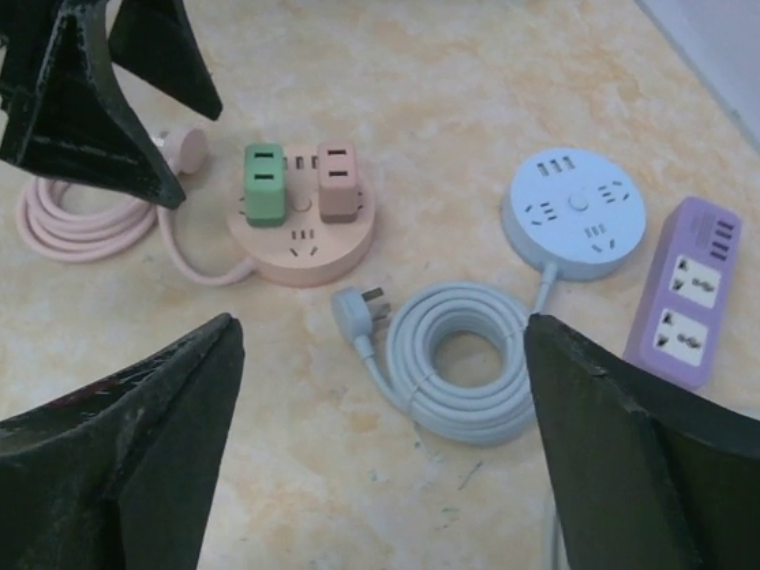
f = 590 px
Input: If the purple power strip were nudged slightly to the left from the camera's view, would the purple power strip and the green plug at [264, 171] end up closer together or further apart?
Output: closer together
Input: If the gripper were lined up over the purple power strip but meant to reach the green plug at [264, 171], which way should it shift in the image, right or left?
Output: left
